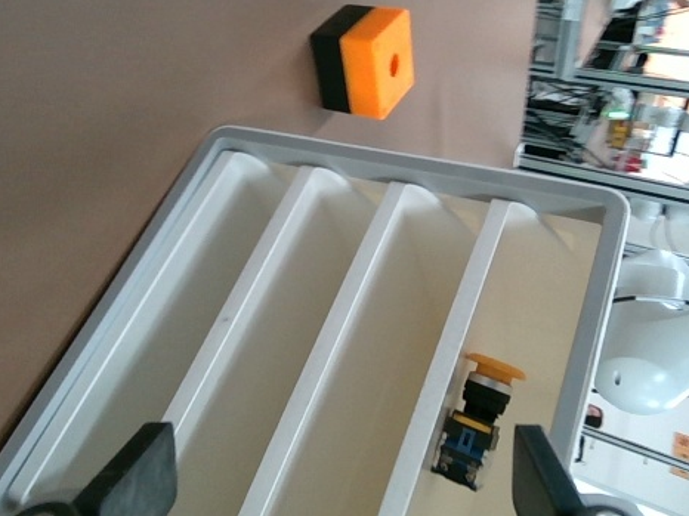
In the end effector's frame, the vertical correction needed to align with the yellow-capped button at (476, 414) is 6.0 centimeters down.
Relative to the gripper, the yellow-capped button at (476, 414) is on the right.
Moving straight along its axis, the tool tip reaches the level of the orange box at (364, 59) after 34.7 centimeters.
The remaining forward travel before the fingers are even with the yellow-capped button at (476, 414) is 18.0 centimeters.
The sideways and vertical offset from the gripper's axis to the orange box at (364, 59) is 0.4 centimeters left and 18.8 centimeters up.
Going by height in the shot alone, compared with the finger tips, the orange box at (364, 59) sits higher.
